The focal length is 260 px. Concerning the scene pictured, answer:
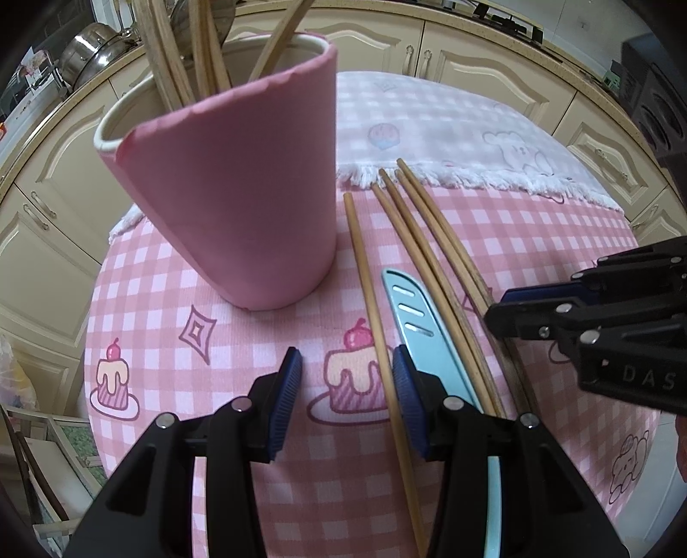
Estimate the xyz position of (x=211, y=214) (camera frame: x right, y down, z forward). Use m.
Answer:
(-0.036, -0.019, 0.062)

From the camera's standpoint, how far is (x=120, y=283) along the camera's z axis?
5.41 inches

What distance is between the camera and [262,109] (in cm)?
4.4

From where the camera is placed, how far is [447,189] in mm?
171

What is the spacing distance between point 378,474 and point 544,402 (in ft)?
0.350

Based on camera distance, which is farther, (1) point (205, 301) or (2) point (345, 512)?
(1) point (205, 301)

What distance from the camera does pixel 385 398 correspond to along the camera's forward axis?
11.9cm

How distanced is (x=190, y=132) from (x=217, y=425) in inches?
3.02

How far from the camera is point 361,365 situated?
0.410 ft

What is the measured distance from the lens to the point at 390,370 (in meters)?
0.123

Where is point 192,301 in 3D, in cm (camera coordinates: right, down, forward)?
(-8.9, 0.8, 13.5)

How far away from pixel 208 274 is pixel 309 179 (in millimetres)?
56

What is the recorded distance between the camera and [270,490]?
98 mm

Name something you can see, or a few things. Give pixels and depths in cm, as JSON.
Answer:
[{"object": "pink utensil holder", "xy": [240, 202], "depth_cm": 6.3}]

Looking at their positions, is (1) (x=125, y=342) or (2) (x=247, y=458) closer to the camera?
(2) (x=247, y=458)

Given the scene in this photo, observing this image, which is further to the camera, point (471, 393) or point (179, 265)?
point (179, 265)

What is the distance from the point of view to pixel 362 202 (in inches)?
6.43

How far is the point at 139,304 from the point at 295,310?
10.7cm
